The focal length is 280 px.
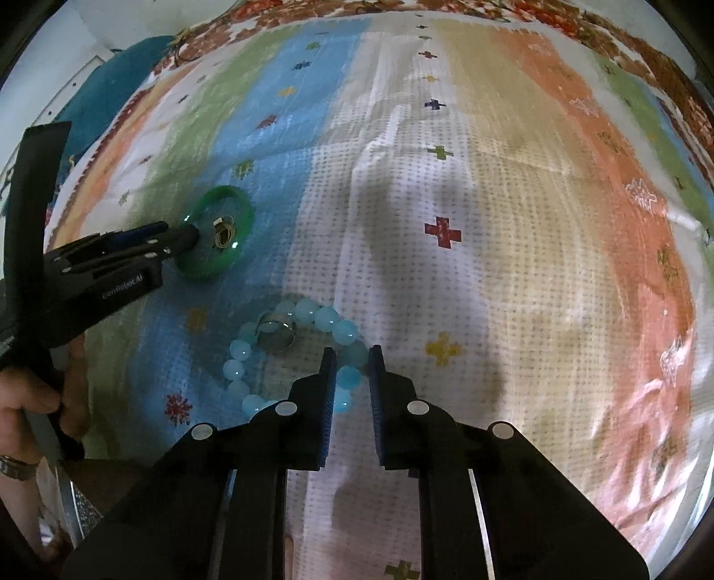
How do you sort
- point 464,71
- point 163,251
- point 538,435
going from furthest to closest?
point 464,71 > point 163,251 > point 538,435

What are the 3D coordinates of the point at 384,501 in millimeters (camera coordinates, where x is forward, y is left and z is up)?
(94, -12, -93)

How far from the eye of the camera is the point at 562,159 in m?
0.137

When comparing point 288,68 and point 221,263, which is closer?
point 221,263

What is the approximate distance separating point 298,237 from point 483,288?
0.102 m

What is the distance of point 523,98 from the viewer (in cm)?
16.4

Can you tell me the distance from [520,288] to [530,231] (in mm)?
34

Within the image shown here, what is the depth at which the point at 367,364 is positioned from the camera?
4.70 inches

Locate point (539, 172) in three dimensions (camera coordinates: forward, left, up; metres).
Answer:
(0.136, -0.118, 0.076)

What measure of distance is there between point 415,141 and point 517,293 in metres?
0.113

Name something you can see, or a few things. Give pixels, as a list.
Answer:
- bangle (241, 203)
- pale blue bead bracelet (308, 310)
- silver ring (277, 333)

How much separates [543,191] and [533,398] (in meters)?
0.119

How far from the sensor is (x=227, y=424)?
0.122 meters

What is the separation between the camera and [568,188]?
0.425 ft

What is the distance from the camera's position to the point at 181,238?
0.155 m

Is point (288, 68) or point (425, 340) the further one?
point (288, 68)

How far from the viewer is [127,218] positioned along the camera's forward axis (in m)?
0.201

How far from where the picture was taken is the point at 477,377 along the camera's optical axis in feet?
0.352
